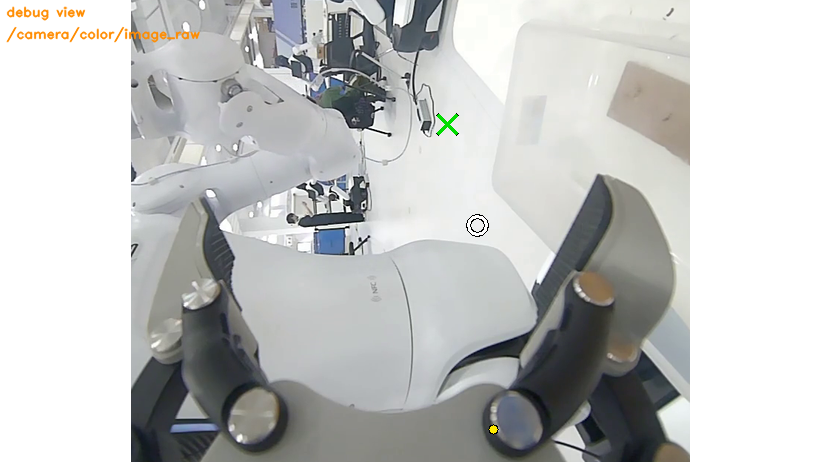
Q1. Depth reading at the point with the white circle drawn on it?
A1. 2.1 metres from the camera.

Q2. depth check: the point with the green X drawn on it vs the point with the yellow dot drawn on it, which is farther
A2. The farther one is the point with the green X drawn on it.

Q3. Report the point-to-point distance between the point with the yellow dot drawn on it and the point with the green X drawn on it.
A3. Estimated: 2.4 metres.

